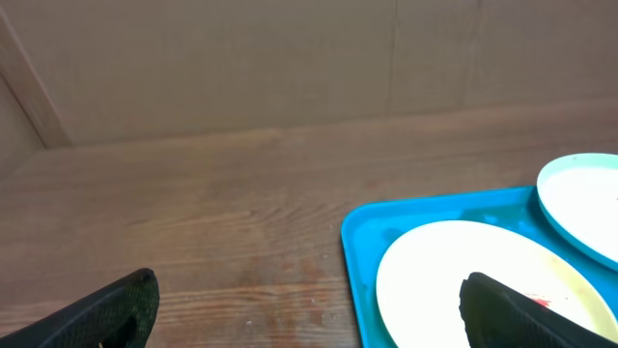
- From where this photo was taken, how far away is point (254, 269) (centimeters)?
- 34.5 cm.
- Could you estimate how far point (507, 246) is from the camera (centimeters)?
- 31.9 cm.
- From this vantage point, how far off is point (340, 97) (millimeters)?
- 612 mm.
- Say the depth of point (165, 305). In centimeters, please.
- 31.6 cm.
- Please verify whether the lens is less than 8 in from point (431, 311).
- No.
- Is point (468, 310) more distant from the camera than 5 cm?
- Yes.
